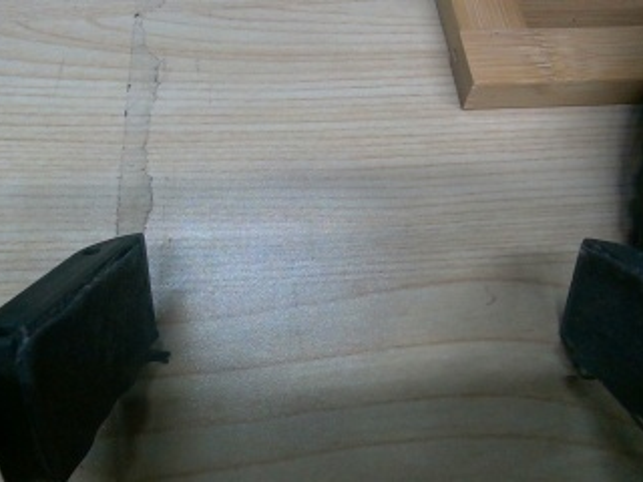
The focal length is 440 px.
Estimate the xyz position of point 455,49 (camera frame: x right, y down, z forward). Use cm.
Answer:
(3.9, -5.6, 12.8)

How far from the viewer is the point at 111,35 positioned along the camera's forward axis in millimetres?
136

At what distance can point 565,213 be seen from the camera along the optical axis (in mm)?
110

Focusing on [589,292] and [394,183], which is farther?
[394,183]

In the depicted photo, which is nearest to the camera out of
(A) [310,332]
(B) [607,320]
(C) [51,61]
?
(B) [607,320]

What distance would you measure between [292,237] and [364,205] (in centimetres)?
2.0

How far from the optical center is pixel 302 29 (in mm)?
137

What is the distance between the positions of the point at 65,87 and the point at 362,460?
0.128 metres

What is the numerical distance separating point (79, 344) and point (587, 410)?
0.318 ft

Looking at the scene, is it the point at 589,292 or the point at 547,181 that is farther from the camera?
the point at 547,181

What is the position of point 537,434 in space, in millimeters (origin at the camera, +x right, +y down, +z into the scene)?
(44, 39, 88)

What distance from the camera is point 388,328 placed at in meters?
0.097

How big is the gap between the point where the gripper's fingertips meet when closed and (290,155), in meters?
0.035

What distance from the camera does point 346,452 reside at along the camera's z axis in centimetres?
8.6

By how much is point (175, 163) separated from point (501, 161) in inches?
3.41

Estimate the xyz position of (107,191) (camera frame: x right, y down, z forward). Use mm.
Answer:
(-55, -13, 111)

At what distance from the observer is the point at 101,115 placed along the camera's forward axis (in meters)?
0.122

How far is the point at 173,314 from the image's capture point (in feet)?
0.321

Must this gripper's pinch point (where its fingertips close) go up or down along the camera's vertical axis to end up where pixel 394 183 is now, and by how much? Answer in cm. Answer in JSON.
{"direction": "up", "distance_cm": 2.2}

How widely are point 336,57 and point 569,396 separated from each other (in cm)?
10.8

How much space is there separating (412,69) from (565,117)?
0.149ft

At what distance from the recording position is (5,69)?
12.9cm

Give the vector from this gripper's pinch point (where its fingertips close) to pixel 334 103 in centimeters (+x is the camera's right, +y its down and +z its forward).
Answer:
(-0.5, -4.7, 1.1)

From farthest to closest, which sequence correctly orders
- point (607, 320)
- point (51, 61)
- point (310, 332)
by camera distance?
1. point (51, 61)
2. point (310, 332)
3. point (607, 320)

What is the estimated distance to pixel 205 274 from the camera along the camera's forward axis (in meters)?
0.102

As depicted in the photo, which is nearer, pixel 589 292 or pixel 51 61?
pixel 589 292

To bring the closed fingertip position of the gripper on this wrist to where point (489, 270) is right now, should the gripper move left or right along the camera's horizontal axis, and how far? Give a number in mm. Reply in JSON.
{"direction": "right", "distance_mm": 31}
